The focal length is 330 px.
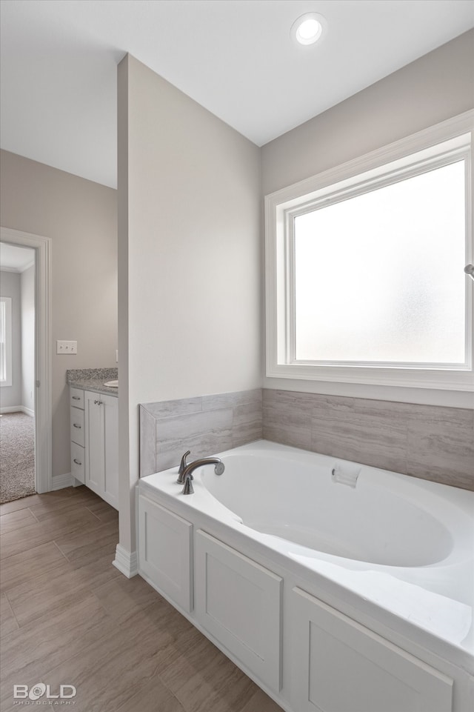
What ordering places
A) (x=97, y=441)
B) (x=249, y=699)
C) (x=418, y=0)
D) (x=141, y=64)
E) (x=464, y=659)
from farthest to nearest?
(x=97, y=441) > (x=141, y=64) > (x=418, y=0) > (x=249, y=699) > (x=464, y=659)

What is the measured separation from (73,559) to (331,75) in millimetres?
3045

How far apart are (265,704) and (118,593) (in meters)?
0.84

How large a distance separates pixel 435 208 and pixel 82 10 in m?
1.92

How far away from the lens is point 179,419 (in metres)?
1.91

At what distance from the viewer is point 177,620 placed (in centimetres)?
144

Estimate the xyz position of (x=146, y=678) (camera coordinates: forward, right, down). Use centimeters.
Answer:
(118, -32, 115)

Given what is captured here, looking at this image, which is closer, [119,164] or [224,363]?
[119,164]

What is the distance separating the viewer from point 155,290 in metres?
1.80

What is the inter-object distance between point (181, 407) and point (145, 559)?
2.59 ft

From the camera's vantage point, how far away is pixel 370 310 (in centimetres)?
204

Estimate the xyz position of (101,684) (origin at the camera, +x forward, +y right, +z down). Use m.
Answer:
(1.16, -0.47, 1.15)

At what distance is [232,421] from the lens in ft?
7.37

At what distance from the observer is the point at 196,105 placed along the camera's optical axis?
2.04 metres

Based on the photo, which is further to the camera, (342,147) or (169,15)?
(342,147)

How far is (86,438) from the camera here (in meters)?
2.54

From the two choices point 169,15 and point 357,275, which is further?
point 357,275

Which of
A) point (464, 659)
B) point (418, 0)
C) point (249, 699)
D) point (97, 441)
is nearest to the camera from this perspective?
point (464, 659)

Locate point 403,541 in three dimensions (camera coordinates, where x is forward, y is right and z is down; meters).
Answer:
(1.48, 0.74, 0.83)

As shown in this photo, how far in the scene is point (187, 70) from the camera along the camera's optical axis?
5.88 ft

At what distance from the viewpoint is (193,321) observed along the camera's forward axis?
2.01 metres

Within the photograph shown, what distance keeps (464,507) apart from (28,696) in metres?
1.76

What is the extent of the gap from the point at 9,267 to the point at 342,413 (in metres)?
6.33
